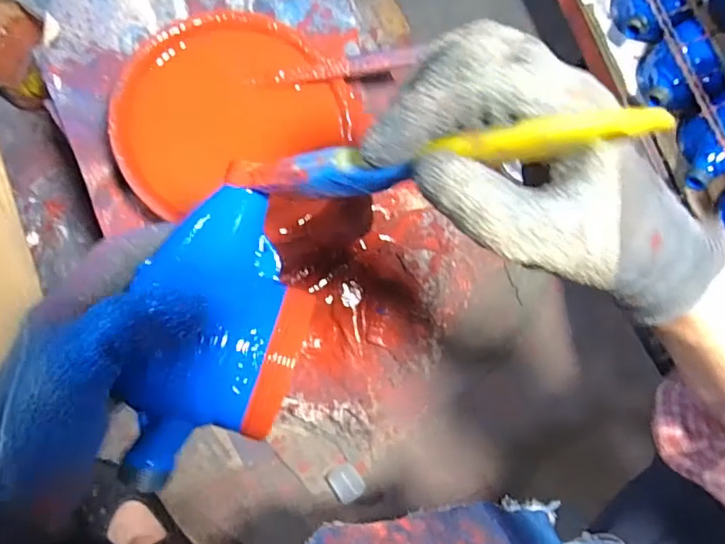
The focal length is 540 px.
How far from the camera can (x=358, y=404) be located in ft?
2.055

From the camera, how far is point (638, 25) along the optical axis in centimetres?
57.9

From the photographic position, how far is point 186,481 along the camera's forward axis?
62.6cm

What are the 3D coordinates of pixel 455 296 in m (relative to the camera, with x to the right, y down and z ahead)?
(0.118, 0.031, 0.679)

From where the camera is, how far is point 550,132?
0.570 feet

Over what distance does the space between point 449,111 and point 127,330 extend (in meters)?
0.141

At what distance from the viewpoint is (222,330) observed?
0.230 metres

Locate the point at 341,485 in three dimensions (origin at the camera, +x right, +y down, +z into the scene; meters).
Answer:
(-0.025, 0.254, 0.637)

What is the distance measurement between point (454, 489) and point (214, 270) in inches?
21.59

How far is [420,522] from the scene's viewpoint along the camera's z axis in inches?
17.63

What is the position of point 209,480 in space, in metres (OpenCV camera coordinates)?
(-0.180, 0.245, 0.631)

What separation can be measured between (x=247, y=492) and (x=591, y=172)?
585 mm

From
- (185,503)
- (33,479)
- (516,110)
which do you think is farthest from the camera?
(185,503)

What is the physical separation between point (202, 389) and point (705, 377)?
0.749ft

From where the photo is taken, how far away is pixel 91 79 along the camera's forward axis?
44.7cm

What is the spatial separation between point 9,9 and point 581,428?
855 mm

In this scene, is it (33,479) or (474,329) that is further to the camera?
(474,329)

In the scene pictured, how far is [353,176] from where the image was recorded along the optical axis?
217mm

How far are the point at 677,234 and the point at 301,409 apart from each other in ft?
1.495

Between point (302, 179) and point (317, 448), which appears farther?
point (317, 448)

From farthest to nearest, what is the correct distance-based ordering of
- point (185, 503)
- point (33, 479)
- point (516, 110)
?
point (185, 503), point (33, 479), point (516, 110)

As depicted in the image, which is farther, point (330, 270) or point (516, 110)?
point (330, 270)

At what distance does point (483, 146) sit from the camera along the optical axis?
18.5 centimetres
